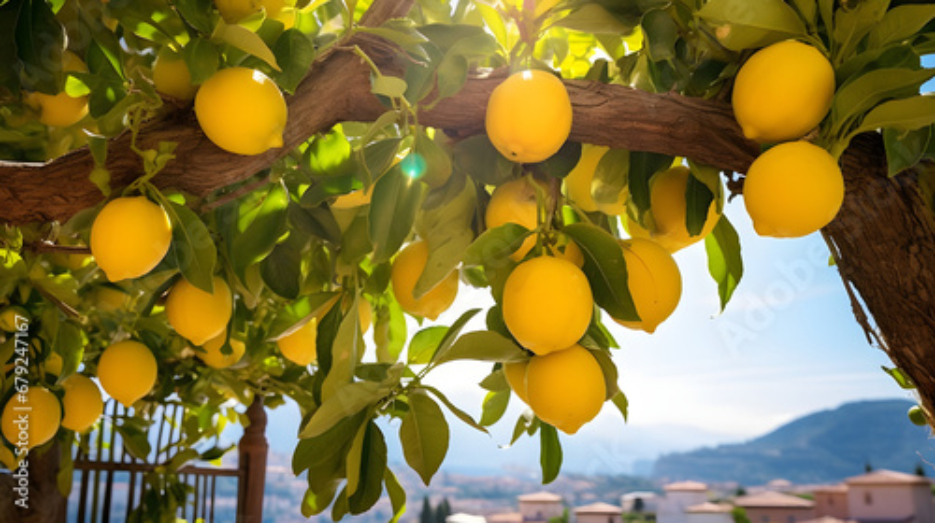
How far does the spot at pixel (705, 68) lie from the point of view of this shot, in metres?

Its depth is about 0.821 metres.

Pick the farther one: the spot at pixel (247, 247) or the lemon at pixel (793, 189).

The spot at pixel (247, 247), I'd say.

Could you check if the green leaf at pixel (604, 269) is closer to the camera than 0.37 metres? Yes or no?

no

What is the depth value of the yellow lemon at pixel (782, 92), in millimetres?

Around 736 millimetres.

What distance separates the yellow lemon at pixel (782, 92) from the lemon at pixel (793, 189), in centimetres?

I get 7.1 centimetres.

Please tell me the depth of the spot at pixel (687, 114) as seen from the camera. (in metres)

The depth is 0.797 metres.

